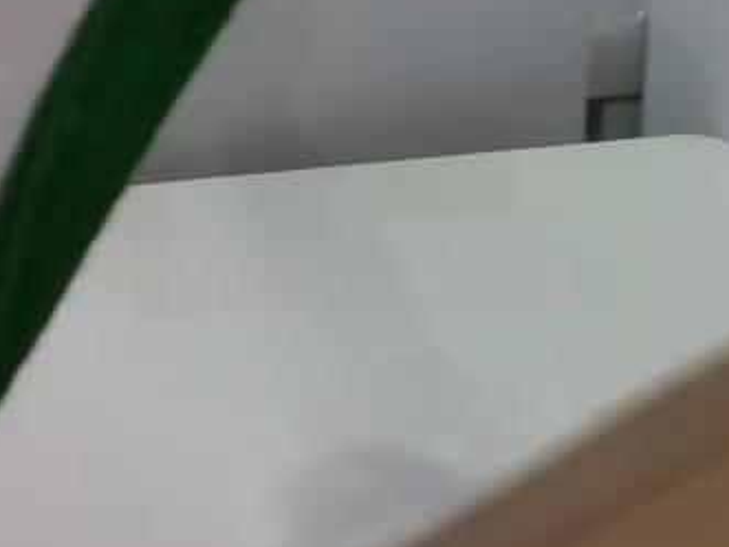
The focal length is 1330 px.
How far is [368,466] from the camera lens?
1.603 feet

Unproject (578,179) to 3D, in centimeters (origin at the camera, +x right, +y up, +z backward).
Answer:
(11.5, 5.0, -71.3)

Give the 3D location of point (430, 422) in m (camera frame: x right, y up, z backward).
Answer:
(0.025, -0.057, -0.512)

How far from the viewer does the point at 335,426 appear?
0.512 meters

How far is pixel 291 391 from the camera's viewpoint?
0.533 meters

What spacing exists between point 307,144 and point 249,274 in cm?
17.2

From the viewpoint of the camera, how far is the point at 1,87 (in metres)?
0.691

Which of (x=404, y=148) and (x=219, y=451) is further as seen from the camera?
(x=404, y=148)

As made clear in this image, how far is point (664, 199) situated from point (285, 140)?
0.221 m

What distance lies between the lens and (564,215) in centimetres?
67.3

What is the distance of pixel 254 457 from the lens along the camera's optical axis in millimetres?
496

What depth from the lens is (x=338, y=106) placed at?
76.8cm

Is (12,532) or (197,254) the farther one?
(197,254)

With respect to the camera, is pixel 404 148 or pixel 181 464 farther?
pixel 404 148

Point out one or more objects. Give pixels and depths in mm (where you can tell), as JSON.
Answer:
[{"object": "green handle", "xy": [109, 146]}, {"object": "table", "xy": [329, 298], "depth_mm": 600}]

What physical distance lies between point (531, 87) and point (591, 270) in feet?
0.687

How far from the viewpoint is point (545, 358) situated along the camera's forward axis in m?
0.550

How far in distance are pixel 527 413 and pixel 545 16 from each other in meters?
0.335
